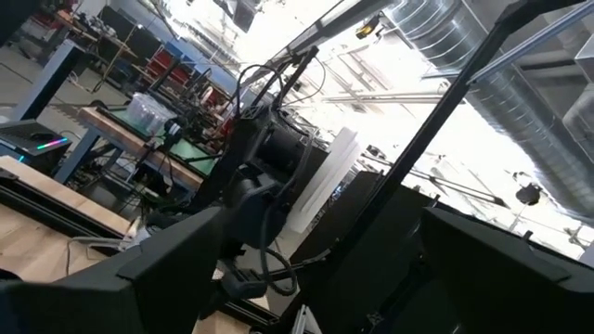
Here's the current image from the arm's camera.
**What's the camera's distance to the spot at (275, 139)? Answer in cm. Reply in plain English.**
Looking through the camera, the spot at (275, 139) is about 38.7 centimetres away.

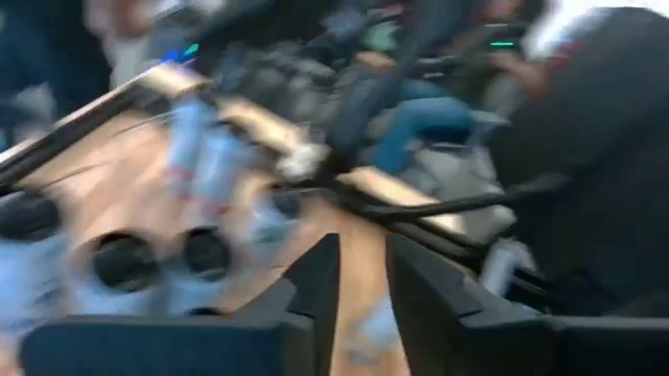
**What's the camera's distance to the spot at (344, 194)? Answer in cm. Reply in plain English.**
Looking through the camera, the spot at (344, 194) is about 65.2 centimetres away.

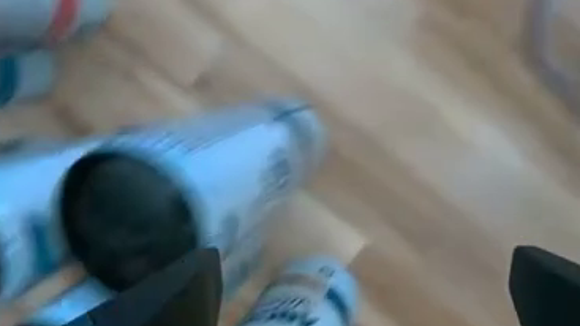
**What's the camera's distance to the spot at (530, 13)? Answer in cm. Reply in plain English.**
Looking through the camera, the spot at (530, 13) is about 25.5 centimetres away.

